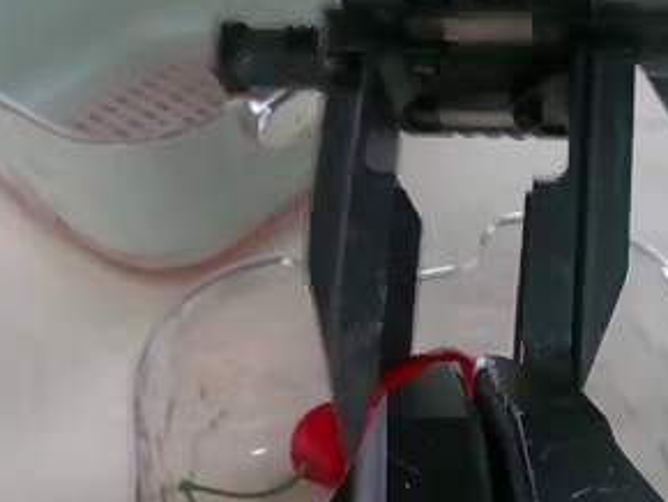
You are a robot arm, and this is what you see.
| range the colander at (x=63, y=26) to the point at (x=411, y=263) | 12.6 inches. |
| range the point at (x=367, y=321) to the point at (x=208, y=496) | 6.2 inches. |
| range the point at (x=646, y=496) to the point at (x=146, y=5) | 16.3 inches. |
| range the point at (x=514, y=491) to the point at (x=348, y=358) | 2.8 inches. |
